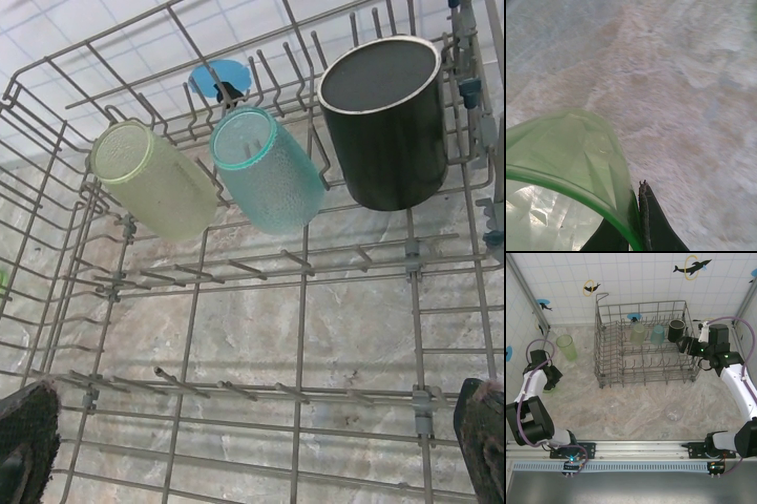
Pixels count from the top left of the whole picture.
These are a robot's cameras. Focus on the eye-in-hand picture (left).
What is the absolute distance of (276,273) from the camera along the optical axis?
0.401 m

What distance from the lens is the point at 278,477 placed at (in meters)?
0.325

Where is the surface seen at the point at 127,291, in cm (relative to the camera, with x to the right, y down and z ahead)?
(-14.7, 4.7, 48.4)

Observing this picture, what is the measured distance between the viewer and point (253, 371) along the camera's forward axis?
14.69 inches

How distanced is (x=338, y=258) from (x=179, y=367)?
0.190 metres

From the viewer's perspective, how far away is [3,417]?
0.074 meters

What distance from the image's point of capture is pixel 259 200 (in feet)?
1.071

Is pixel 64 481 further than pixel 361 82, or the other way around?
pixel 64 481

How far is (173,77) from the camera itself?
54.4cm

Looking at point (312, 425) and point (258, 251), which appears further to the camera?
point (258, 251)

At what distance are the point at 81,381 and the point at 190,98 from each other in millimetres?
392

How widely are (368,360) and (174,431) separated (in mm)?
190

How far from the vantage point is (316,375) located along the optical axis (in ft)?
1.137

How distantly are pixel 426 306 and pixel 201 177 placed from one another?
22.8 centimetres

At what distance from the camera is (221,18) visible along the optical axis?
1.496ft

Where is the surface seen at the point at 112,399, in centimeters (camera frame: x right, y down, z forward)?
(-14.6, 15.5, 42.7)

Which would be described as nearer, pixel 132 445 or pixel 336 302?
pixel 336 302
